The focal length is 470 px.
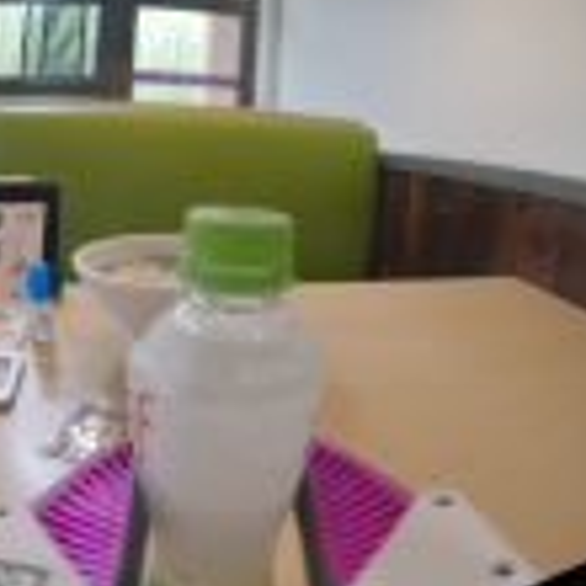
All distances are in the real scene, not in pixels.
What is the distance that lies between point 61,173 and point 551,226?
1118mm

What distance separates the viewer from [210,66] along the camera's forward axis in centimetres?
287.7

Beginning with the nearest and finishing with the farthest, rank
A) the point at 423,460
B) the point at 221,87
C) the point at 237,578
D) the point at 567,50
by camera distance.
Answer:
the point at 237,578, the point at 423,460, the point at 567,50, the point at 221,87

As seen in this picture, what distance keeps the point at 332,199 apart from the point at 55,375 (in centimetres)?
105.9

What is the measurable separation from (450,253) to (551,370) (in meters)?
0.658

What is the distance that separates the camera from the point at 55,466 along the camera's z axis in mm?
261

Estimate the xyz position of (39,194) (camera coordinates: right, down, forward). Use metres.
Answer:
(-0.343, -0.132, 0.561)

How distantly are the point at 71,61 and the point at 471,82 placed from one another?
2.388 meters

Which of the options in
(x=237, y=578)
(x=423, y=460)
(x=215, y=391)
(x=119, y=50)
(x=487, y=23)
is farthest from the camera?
(x=119, y=50)

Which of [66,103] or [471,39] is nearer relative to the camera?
[66,103]

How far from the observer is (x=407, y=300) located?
0.687 m

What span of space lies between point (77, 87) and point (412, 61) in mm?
2085

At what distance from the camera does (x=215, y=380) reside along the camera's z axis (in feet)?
0.298

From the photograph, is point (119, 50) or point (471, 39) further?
point (119, 50)

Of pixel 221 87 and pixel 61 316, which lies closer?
pixel 61 316

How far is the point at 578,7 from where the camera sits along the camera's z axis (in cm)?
83.9

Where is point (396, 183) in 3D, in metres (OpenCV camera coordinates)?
(0.304, -0.304, 1.289)

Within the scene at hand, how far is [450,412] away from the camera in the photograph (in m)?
0.385

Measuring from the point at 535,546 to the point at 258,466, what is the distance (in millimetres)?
235

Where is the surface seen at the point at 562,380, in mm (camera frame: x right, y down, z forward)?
(301, 101, 445)

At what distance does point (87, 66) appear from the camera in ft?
8.163

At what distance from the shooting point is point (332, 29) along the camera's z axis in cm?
205.5

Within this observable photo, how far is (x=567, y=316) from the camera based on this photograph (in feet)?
2.195
